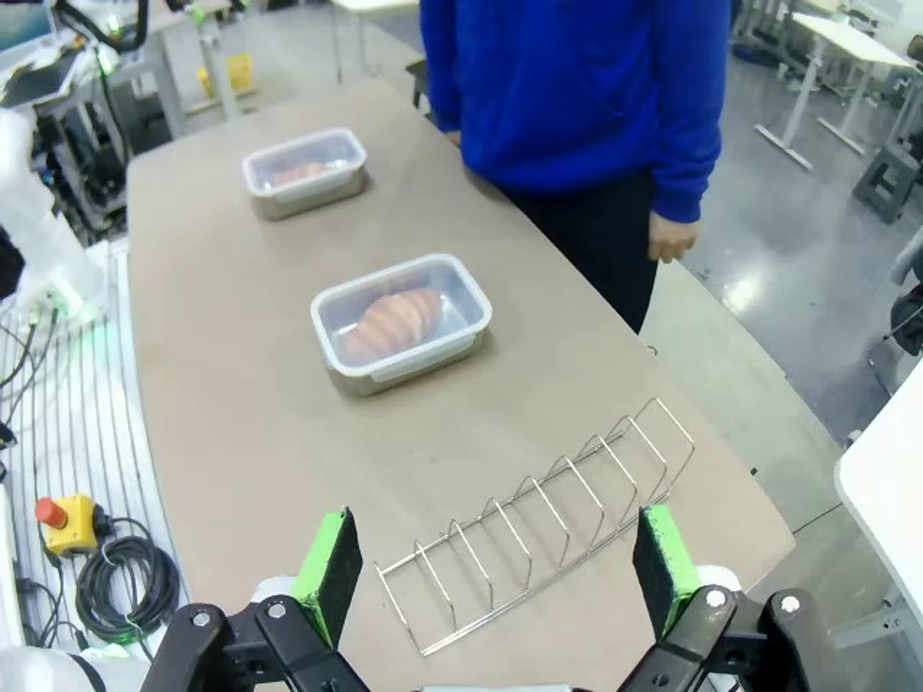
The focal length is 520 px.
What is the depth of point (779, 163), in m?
2.591
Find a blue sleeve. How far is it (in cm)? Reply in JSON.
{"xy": [690, 28], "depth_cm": 46.9}
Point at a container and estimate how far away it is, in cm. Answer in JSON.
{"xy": [463, 309], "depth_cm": 64.6}
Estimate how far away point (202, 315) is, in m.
0.655
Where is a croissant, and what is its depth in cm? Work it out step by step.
Pixel: (398, 320)
Opposite edges: (346, 339), (441, 308)
Apparent size = sqrt((441 - 346)^2 + (339 - 308)^2) = 100 px
Actual size: about 12.5 cm
Distance from the camera = focal length * actual size / apparent size = 520 * 12.5 / 100 = 65.0 cm
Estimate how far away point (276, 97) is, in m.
2.870
